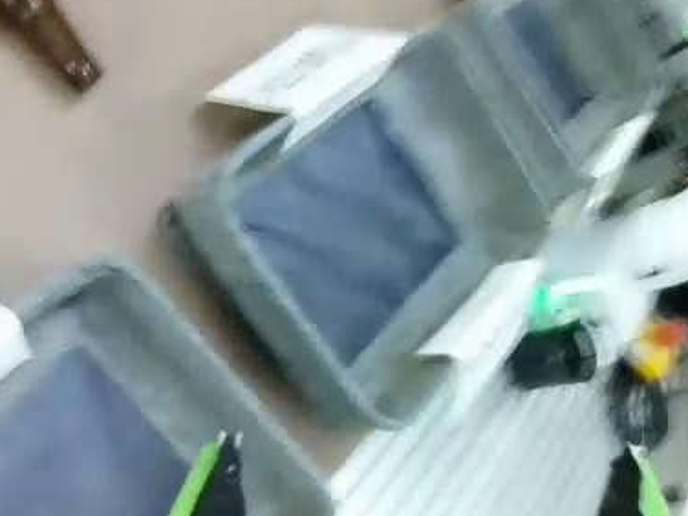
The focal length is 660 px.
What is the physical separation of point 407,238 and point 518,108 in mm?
164

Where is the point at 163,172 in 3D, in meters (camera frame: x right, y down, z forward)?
(-0.137, -0.066, 0.490)

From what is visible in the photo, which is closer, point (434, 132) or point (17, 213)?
point (17, 213)

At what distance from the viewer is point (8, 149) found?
432mm

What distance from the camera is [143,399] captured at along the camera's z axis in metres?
0.43

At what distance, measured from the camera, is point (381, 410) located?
46.6 cm

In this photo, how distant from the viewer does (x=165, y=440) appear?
1.416 ft

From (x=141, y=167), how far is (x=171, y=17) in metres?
0.15

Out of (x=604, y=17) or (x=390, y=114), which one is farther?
(x=604, y=17)

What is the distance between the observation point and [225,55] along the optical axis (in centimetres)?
55.0

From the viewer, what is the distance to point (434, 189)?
0.62m

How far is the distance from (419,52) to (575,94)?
1.024 feet

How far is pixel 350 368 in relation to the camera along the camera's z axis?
0.51 m

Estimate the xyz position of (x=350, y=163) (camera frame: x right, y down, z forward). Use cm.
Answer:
(0.5, -8.6, 59.5)

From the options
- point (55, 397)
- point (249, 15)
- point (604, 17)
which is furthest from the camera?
point (604, 17)

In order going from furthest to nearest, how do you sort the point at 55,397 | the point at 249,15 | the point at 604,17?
1. the point at 604,17
2. the point at 249,15
3. the point at 55,397

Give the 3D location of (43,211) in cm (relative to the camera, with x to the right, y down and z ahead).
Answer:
(-21.1, -3.6, 43.3)

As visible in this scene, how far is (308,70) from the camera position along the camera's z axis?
19.21 inches

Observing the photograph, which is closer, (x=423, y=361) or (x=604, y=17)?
(x=423, y=361)

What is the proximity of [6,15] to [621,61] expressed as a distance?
76.9 cm

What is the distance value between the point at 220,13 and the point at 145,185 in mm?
186

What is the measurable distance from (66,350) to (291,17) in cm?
36.7

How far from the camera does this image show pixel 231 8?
1.865 ft
